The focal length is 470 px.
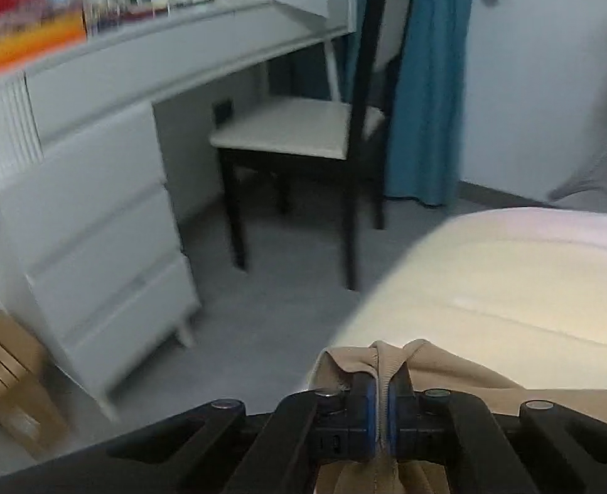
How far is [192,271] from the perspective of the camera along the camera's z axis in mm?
1442

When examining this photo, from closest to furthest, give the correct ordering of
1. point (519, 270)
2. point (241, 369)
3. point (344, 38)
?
point (519, 270) → point (241, 369) → point (344, 38)

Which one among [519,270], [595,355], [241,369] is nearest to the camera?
[595,355]

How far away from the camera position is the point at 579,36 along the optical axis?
115.0cm

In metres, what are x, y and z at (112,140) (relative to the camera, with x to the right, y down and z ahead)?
(-0.363, -0.196, 0.821)

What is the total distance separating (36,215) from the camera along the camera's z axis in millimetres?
723

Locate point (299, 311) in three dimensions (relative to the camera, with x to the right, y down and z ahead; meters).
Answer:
(-0.012, 0.171, 1.263)

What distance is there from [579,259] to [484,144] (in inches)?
52.75

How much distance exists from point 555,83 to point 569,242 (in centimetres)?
122.3

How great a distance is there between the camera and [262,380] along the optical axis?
42.66 inches

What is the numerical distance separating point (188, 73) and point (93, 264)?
436 mm

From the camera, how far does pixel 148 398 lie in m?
1.060

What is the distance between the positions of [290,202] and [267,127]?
505mm

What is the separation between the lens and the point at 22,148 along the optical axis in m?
0.672

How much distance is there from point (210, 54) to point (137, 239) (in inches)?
16.85

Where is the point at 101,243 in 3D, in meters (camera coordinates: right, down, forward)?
(-0.399, -0.008, 0.871)

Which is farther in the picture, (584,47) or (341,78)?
(341,78)

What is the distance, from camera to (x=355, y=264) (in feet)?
4.220

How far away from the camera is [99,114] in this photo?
2.592 ft

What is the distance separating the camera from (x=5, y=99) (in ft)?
2.033

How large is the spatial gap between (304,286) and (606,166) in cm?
100.9

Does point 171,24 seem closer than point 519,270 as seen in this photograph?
No
